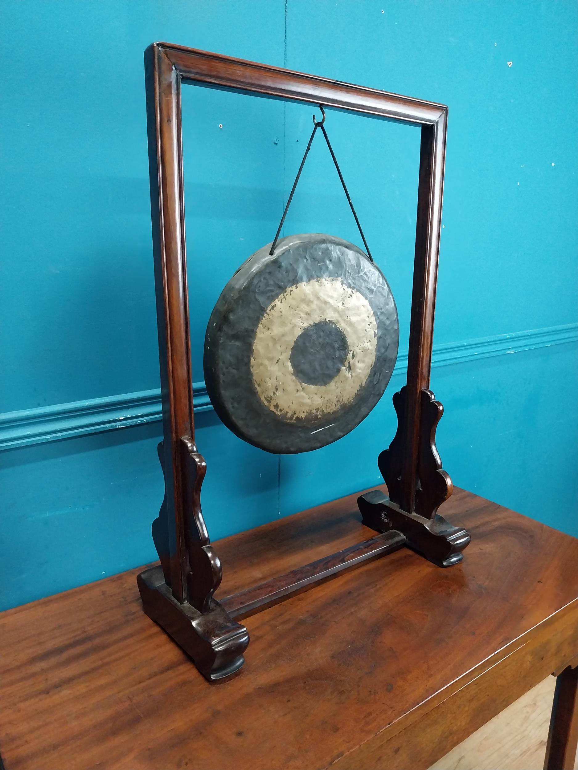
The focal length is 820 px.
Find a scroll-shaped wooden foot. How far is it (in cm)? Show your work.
Location: (199, 582)
Edges: (162, 446), (208, 679)
Span in the image = sqrt((208 - 162)**2 + (679 - 446)**2) = 237 px
Actual span ~ 29.2 cm
Distance from the camera = focal length * actual span / span in the image = 820 * 29.2 / 237 = 101.0 cm
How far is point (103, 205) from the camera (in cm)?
109.4
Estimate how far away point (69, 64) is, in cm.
103.6
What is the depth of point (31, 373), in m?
1.081
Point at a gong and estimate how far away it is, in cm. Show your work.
Location: (301, 344)
Edges: (256, 446), (345, 241)
Span in the image = sqrt((345 - 256)**2 + (446 - 241)**2) = 223 px
Actual span ~ 29.2 cm
Distance from the camera = focal length * actual span / span in the image = 820 * 29.2 / 223 = 107.4 cm
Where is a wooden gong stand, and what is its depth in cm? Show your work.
Location: (179, 450)
Edges: (230, 676), (280, 71)
Span in the image = sqrt((280 - 230)**2 + (676 - 71)**2) = 607 px
Actual span ~ 76.7 cm
Distance from the camera = focal length * actual span / span in the image = 820 * 76.7 / 607 = 103.6 cm
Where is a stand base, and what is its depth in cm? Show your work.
Location: (195, 627)
Edges: (136, 578), (239, 667)
Span in the image = sqrt((239 - 136)**2 + (667 - 578)**2) = 136 px
Actual span ~ 16.7 cm
Distance from the camera = focal length * actual span / span in the image = 820 * 16.7 / 136 = 100.7 cm
